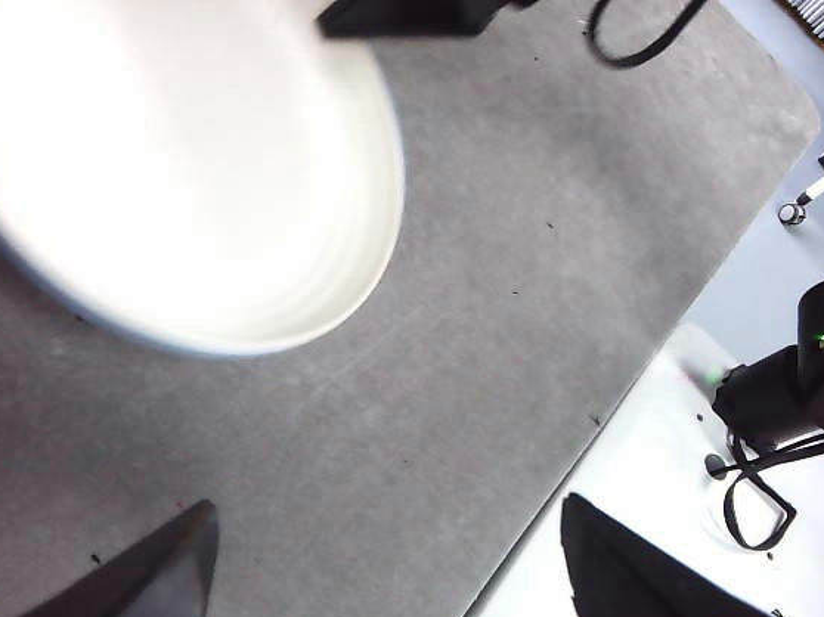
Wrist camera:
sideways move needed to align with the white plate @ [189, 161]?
Left by 89 mm.
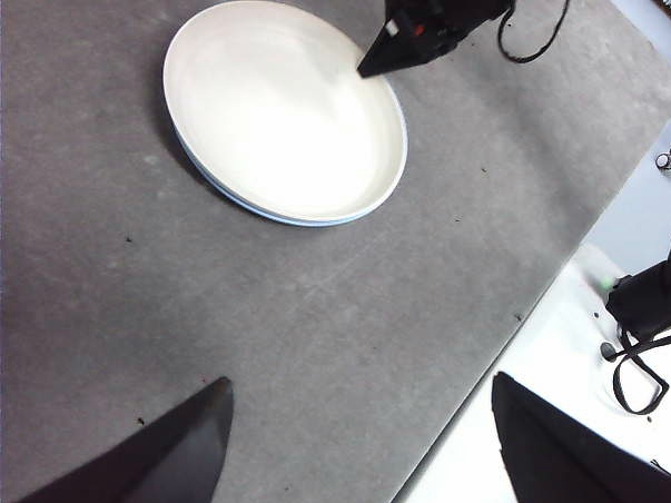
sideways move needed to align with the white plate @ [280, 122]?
Left by 74 mm.
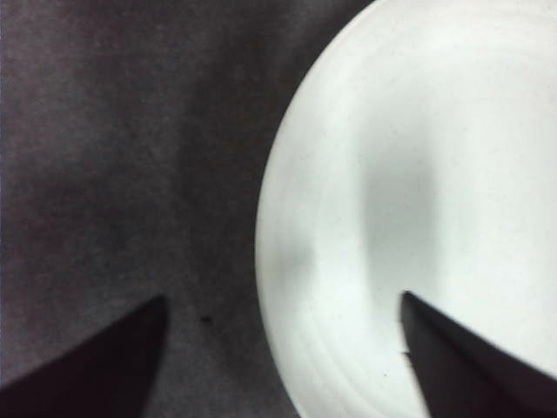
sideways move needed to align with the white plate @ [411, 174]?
Right by 49 mm.
